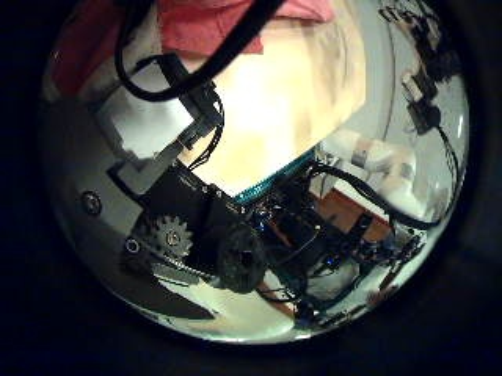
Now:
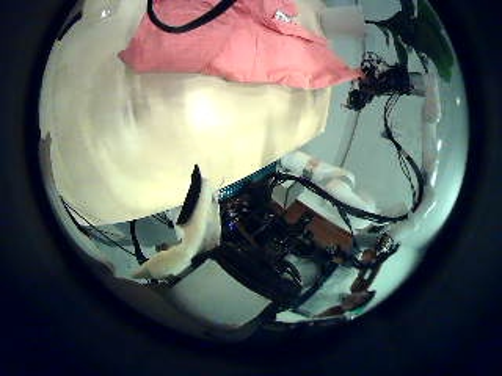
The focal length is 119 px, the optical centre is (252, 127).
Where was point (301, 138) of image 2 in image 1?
[344, 110]
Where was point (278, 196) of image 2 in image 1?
[315, 187]
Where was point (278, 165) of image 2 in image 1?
[317, 151]
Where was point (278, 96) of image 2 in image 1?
[308, 43]
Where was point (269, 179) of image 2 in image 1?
[305, 170]
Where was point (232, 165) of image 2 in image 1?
[254, 155]
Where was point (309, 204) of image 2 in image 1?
[346, 191]
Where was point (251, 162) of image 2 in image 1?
[283, 148]
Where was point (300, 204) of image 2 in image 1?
[337, 192]
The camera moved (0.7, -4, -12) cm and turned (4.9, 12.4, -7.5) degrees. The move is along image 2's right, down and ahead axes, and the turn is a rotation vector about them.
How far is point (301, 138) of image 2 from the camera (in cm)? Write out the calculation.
Same point in image 1: (344, 110)
Lens distortion: too large to triangulate
Depth by eye ≈ 51.2 cm
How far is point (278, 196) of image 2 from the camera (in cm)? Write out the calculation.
Same point in image 1: (315, 187)
Lens distortion: too large to triangulate
Depth by eye ≈ 126.3 cm
